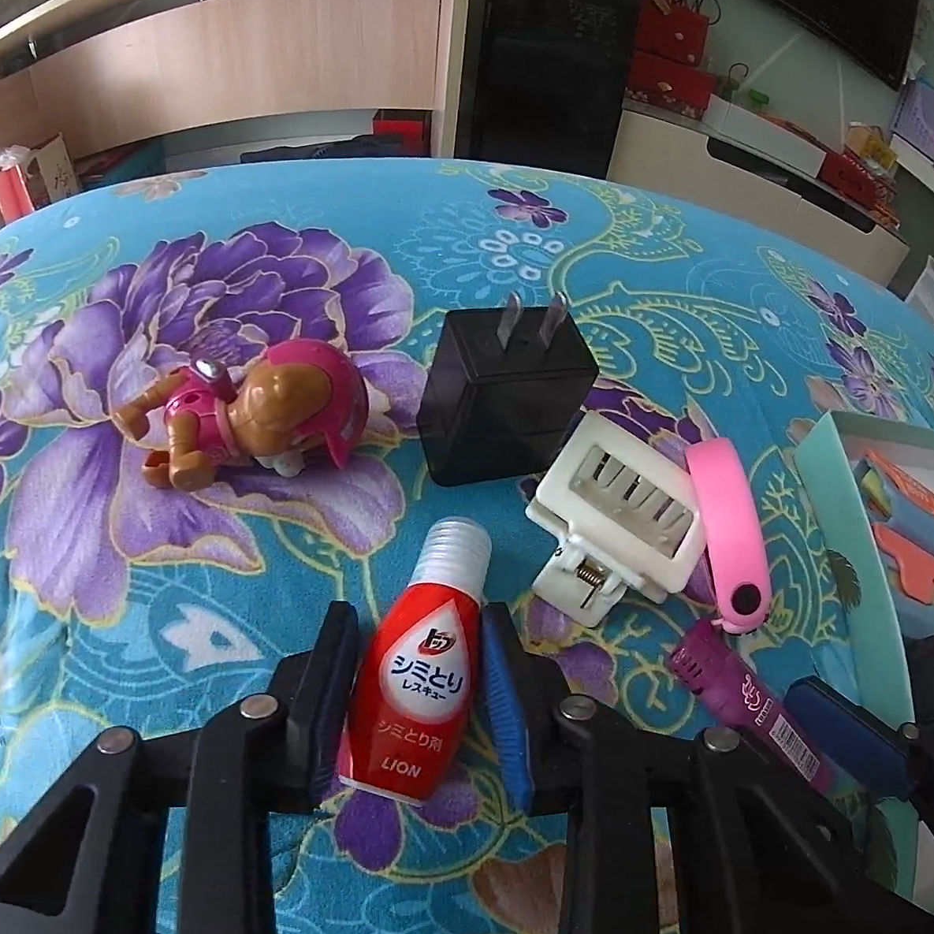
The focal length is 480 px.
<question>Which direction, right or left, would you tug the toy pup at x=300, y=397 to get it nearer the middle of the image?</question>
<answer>right</answer>
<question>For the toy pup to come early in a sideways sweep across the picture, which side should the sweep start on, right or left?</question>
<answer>left</answer>
